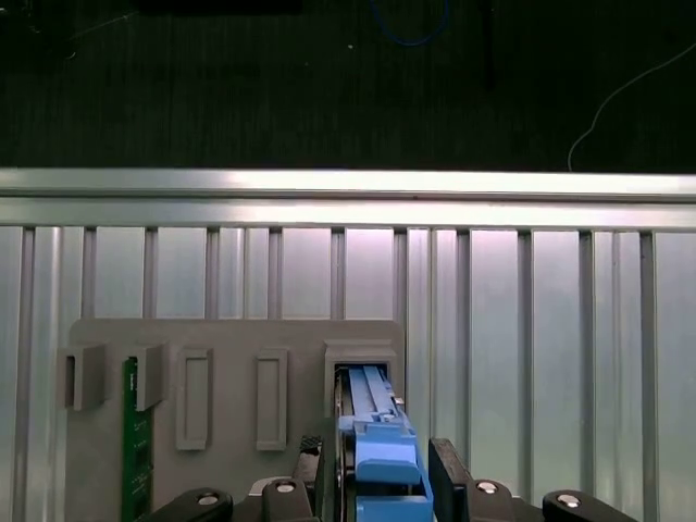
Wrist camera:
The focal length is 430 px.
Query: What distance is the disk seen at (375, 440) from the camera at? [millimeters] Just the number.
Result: 124
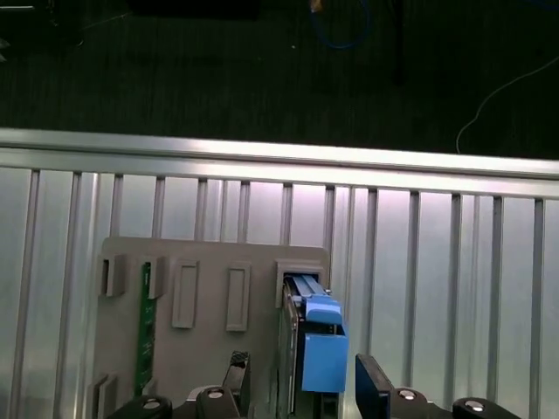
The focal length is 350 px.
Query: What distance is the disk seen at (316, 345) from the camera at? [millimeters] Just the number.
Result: 161
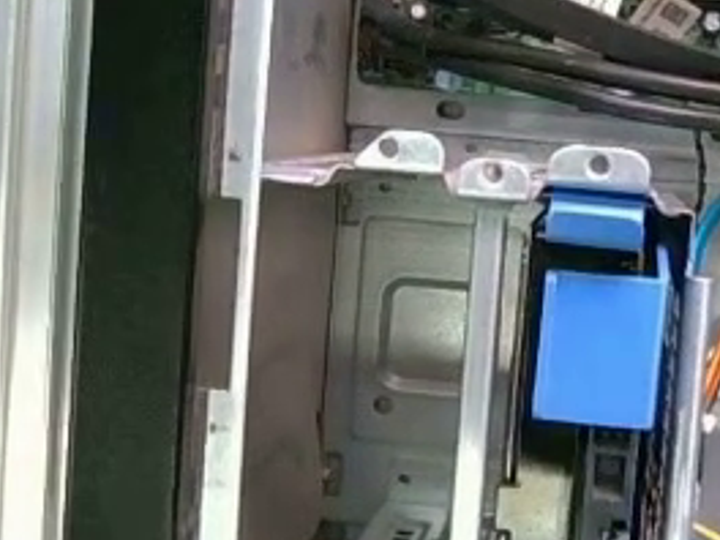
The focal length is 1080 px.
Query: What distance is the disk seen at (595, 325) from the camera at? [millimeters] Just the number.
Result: 181
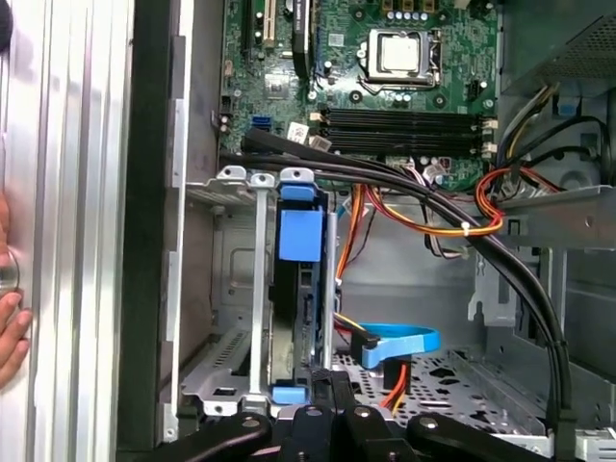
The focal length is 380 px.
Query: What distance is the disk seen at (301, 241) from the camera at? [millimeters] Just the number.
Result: 196
